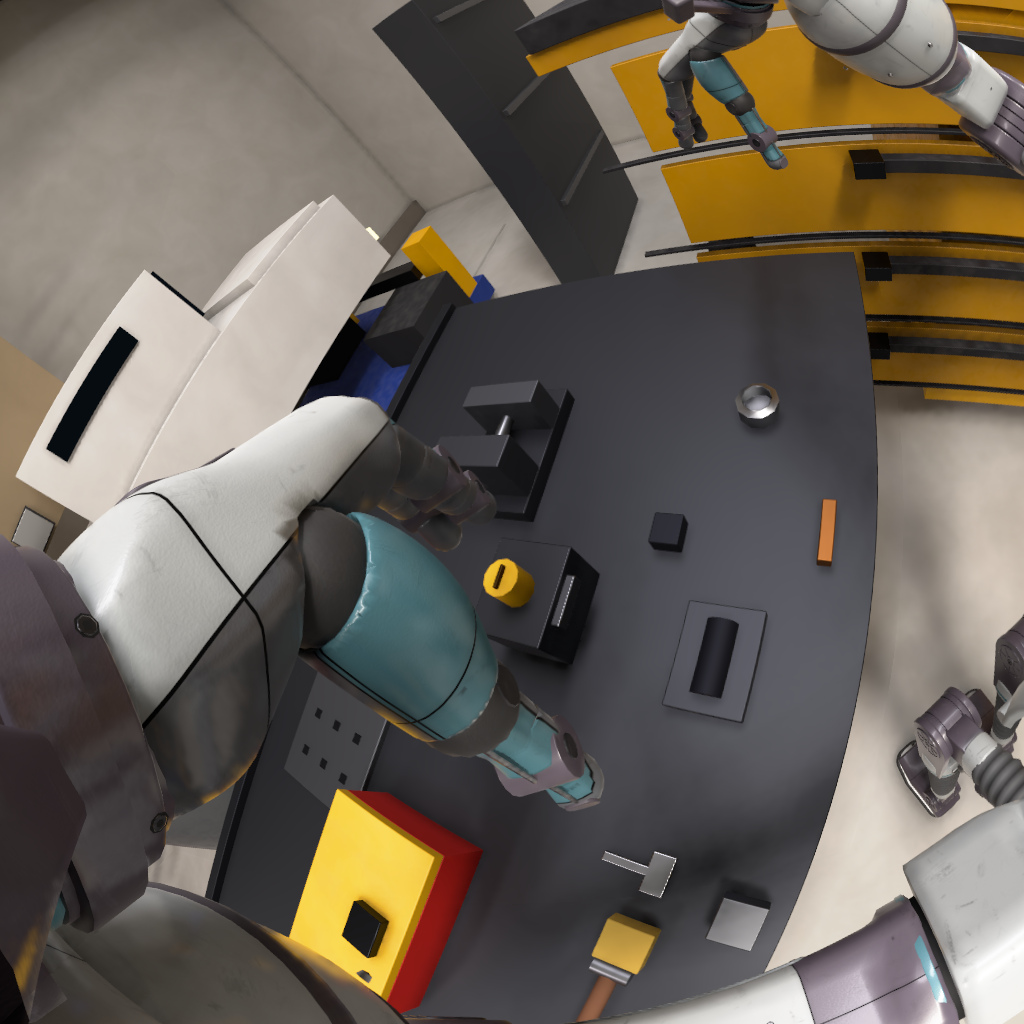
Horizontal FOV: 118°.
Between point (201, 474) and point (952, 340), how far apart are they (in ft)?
4.45

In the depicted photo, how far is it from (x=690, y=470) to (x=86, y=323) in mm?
3511

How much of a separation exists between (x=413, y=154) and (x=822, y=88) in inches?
168.20

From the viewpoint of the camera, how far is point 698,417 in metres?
0.64

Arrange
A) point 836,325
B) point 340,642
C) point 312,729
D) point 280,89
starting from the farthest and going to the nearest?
point 280,89
point 312,729
point 836,325
point 340,642

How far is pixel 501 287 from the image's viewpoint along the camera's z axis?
275.2cm

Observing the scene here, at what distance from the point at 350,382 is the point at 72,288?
206.5 centimetres

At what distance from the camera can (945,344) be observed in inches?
31.51

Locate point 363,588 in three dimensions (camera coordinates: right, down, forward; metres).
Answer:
(-0.029, 0.015, 0.093)

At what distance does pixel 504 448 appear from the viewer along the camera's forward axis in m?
0.65

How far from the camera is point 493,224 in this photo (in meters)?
3.30

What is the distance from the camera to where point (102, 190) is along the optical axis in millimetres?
2019

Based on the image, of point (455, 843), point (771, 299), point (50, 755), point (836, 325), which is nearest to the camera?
point (50, 755)

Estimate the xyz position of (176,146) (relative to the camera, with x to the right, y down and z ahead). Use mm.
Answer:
(-2442, -2660, 2344)

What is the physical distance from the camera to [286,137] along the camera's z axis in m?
3.03

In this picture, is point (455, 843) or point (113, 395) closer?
point (455, 843)

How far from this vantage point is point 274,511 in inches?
3.37

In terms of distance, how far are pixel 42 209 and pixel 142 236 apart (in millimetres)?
801

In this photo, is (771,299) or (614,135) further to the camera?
(614,135)

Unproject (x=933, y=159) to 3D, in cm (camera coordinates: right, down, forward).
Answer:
(72.0, -60.2, 47.5)

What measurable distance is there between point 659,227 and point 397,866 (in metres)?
2.79

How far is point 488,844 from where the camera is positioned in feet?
1.69
